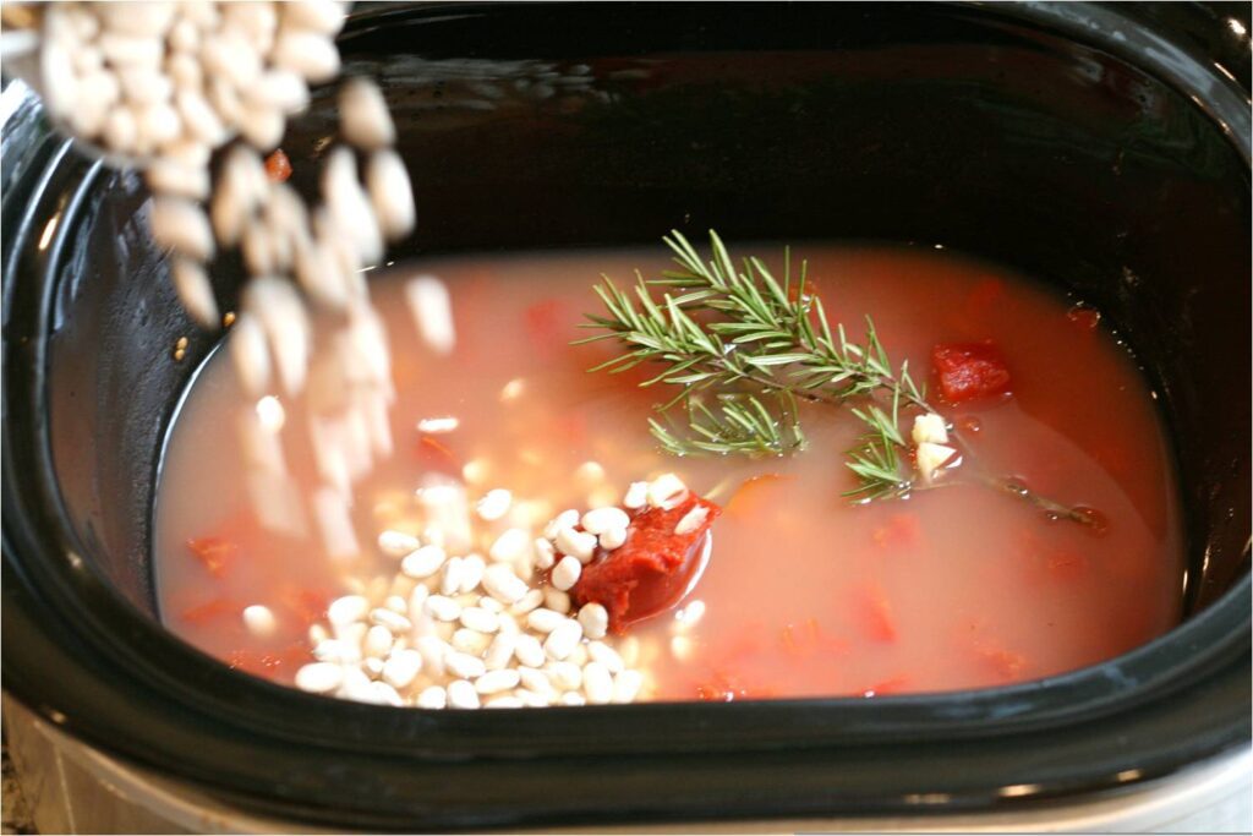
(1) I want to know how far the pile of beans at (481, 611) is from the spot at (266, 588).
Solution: 5.3 cm.
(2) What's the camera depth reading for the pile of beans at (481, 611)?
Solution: 48.1 cm.
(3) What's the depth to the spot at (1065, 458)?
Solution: 51.3 cm.
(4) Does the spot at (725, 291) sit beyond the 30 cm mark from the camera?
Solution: Yes.
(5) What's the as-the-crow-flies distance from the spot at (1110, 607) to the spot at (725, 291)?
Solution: 12.1 cm.
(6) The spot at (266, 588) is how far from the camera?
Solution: 49.3 cm.
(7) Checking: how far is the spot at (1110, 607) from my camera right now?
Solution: 48.4 cm.
